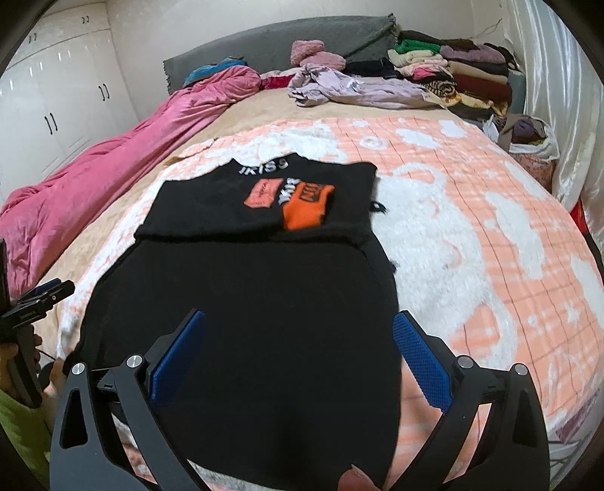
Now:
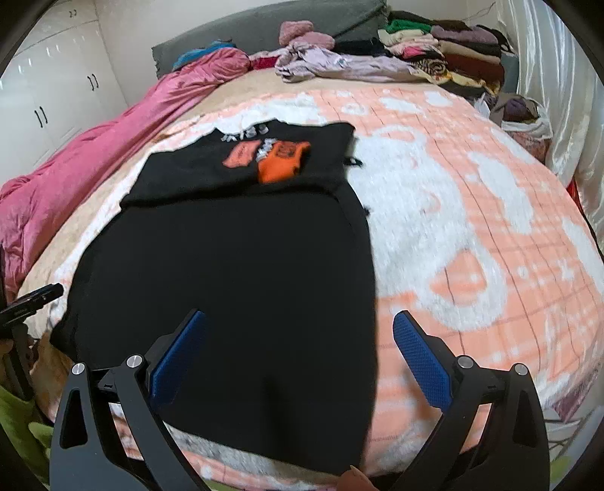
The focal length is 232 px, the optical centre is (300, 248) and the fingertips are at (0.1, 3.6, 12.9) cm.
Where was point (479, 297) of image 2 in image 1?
[492, 350]
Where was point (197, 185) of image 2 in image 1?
[219, 226]
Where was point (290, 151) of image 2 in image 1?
[314, 195]
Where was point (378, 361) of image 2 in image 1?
[402, 411]
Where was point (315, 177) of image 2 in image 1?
[342, 228]
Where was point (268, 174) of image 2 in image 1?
[293, 221]
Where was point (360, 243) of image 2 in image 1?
[388, 303]
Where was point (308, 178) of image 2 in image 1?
[335, 229]
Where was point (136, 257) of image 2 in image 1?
[156, 299]
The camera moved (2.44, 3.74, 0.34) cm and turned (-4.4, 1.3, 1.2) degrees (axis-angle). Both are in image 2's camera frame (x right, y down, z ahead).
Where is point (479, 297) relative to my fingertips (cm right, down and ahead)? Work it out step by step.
Same point in image 1: (492, 350)
Lens distortion: too large to triangulate
Depth by eye ≈ 15.2 cm
Right of the camera ≈ 15.4 cm
Down from the camera ≈ 4.3 cm
From the fingertips = (right, down, depth) − fingertips = (15.4, 4.3, 15.2) − (0.1, 3.6, 12.9) = (15.3, 0.7, 2.3) cm
Between the fingers? no
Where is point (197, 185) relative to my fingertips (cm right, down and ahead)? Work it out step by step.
Same point in image 1: (219, 226)
Lens distortion: too large to triangulate
Depth by eye ≈ 28.8 cm
Right of the camera ≈ -14.0 cm
Down from the camera ≈ -8.6 cm
From the fingertips = (right, down, depth) − fingertips = (-14.0, -8.6, 28.8) − (0.1, 3.6, 12.9) = (-14.1, -12.2, 15.9) cm
Between the fingers? no
